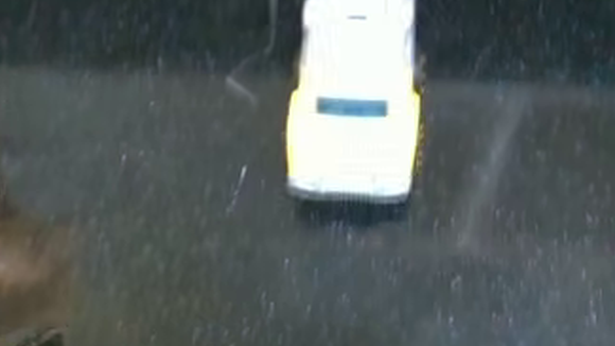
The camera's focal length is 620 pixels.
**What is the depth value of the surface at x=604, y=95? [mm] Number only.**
325

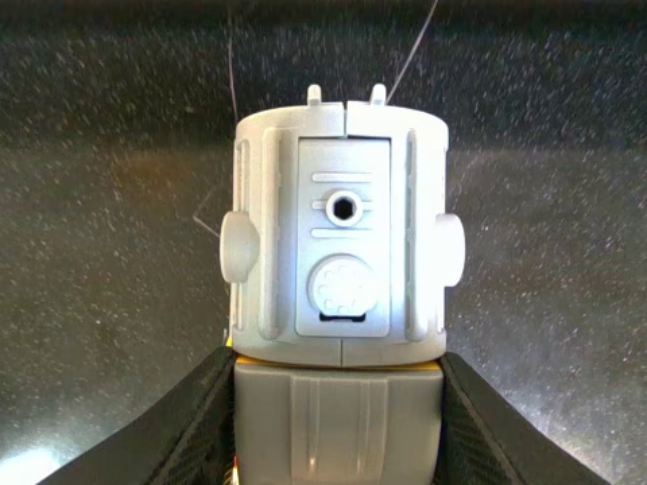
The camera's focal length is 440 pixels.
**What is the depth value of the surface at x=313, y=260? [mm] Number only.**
83

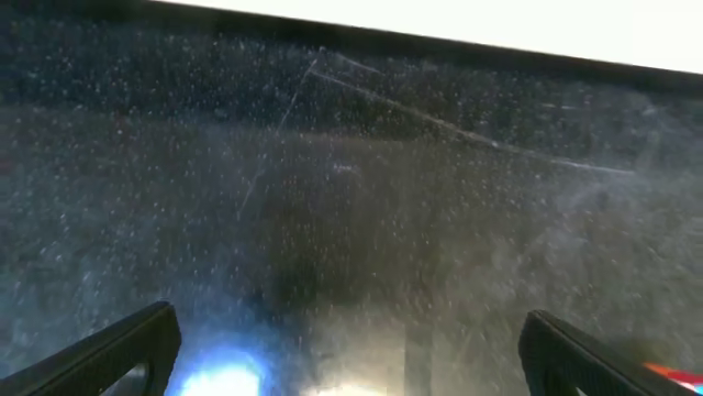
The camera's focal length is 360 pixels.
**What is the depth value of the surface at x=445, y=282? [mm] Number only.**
248

